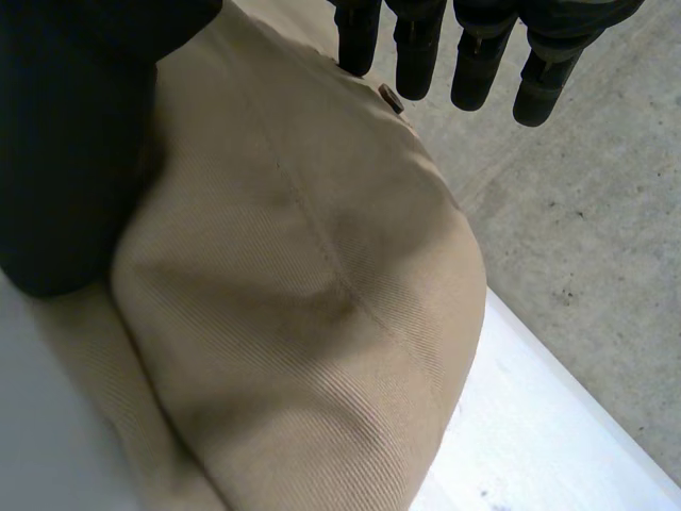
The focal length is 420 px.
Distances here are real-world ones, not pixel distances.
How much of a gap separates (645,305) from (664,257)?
0.225 feet

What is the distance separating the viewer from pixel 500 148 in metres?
0.655

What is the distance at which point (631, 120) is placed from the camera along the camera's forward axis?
576 mm

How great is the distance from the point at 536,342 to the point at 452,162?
0.307m

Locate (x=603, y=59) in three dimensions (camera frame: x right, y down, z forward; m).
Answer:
(0.382, -0.276, 0.594)

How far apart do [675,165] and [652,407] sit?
1.066ft

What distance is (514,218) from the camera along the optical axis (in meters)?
0.643

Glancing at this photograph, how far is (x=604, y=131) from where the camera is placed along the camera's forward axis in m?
0.591

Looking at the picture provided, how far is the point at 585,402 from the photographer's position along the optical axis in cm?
55.6

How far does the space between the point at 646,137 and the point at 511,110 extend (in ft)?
0.604

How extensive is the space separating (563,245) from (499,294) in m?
0.116

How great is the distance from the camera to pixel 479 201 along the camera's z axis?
0.667m

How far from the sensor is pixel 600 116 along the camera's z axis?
59.4cm

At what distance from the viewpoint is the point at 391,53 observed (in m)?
0.743

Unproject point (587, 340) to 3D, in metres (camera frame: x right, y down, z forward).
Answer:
(0.358, 0.126, 0.593)

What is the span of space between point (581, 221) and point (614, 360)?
0.198m

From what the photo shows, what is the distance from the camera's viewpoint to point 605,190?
1.932 ft

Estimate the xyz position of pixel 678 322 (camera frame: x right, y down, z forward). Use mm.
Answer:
(450, 92, 547)
